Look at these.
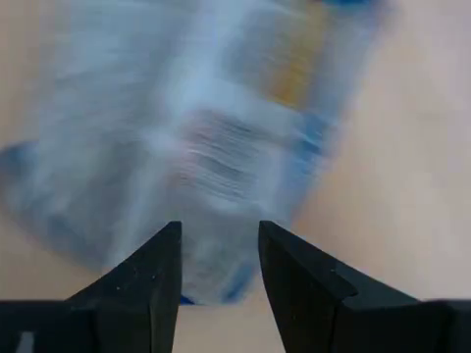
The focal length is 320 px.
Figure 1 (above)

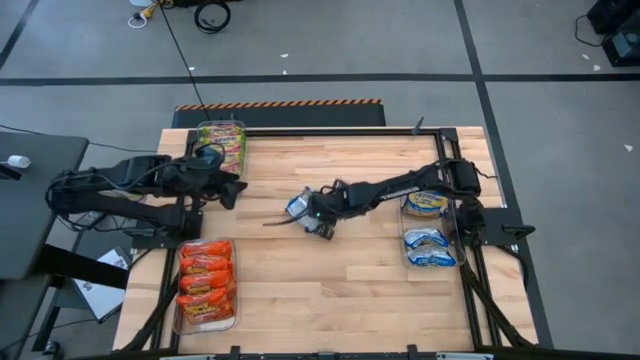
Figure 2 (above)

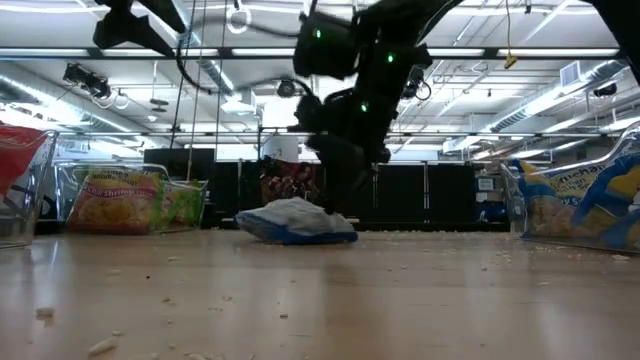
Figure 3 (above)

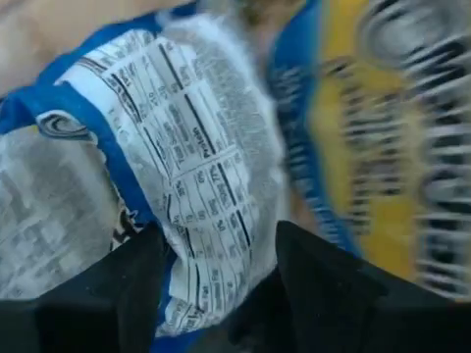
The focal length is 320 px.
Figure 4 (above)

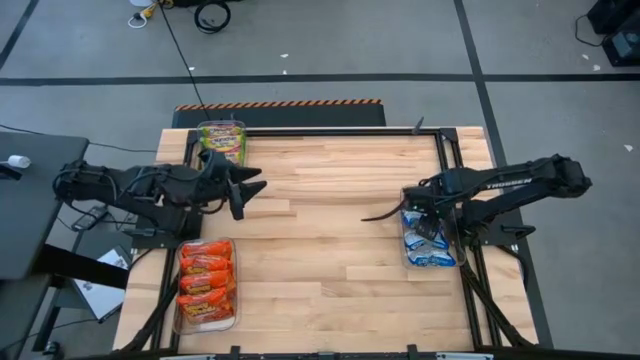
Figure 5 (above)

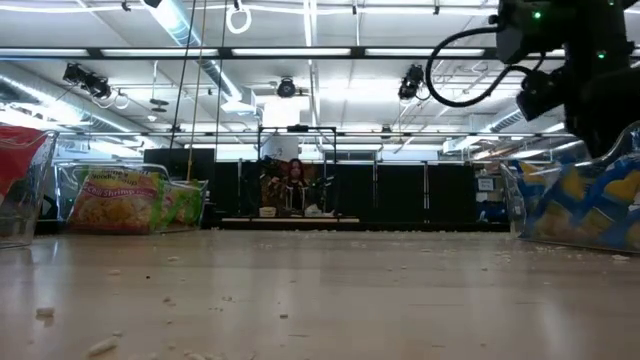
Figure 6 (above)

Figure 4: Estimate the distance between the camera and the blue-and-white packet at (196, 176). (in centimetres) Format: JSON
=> {"value_cm": 10.0}
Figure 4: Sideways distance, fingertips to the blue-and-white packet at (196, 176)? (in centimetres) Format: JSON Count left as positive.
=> {"left_cm": 0.9}
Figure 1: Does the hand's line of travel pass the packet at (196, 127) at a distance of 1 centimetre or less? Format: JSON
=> {"value": false}
